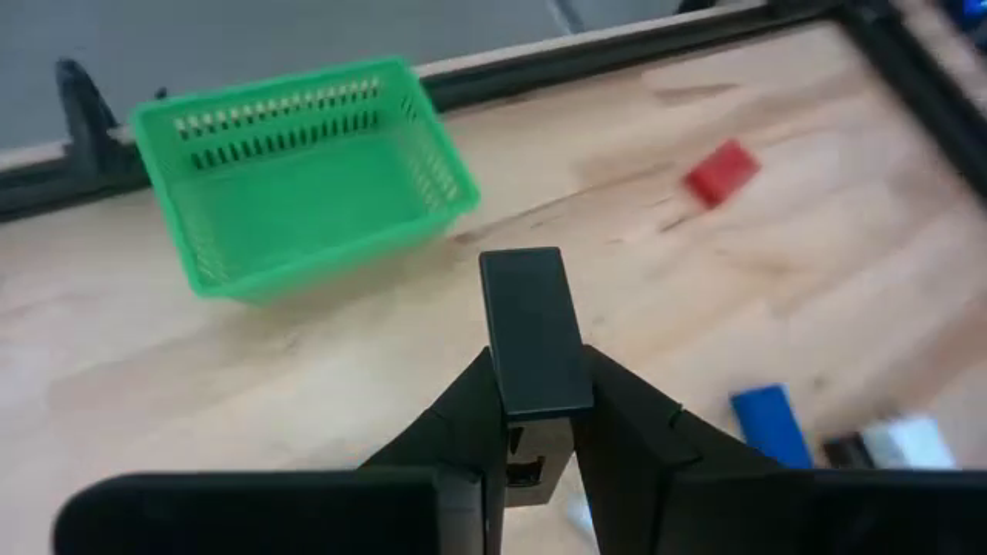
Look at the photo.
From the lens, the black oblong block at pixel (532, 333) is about 90 millimetres away.
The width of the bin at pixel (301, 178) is 154 millimetres.
